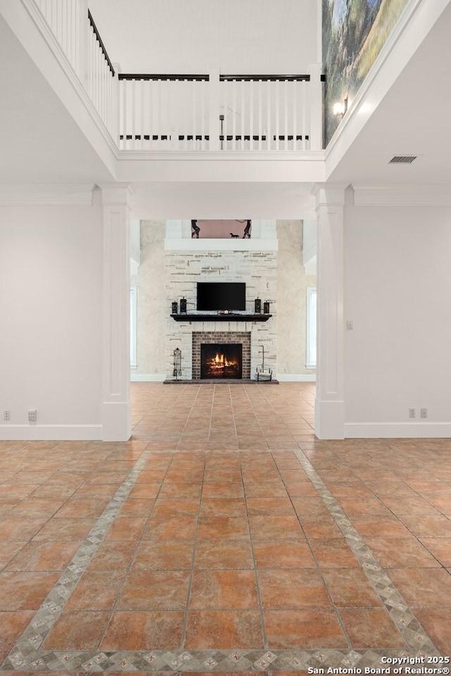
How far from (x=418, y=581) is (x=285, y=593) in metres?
0.69

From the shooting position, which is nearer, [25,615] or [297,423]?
[25,615]

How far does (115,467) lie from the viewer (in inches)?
157

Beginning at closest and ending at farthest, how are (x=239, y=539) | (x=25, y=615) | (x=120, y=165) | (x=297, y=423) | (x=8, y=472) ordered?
(x=25, y=615) < (x=239, y=539) < (x=8, y=472) < (x=120, y=165) < (x=297, y=423)

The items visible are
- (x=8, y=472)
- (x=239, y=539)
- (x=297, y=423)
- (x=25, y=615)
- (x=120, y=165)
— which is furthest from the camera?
(x=297, y=423)

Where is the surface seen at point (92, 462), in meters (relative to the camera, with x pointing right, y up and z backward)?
(-1.25, -1.17, -4.13)

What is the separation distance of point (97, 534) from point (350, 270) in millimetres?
3803

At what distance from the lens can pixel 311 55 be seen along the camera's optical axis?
6.43 metres

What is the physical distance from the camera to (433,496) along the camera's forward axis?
330cm

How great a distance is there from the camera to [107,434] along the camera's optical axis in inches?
194

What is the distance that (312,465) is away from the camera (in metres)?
4.05

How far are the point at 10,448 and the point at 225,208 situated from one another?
3.84 metres

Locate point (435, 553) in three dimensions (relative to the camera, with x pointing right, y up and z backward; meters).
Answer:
(1.18, -1.20, -2.46)

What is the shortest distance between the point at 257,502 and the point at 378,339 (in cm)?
270

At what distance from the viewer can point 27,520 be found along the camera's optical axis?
2.90 meters

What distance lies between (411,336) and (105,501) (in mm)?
3756

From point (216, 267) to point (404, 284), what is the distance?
616 cm

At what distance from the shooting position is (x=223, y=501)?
320 centimetres

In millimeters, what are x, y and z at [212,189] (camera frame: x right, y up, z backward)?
(-148, 1690, -4988)

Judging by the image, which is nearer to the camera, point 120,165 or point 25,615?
point 25,615

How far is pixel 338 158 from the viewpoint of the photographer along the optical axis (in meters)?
4.18

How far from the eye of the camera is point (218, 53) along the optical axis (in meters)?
6.33
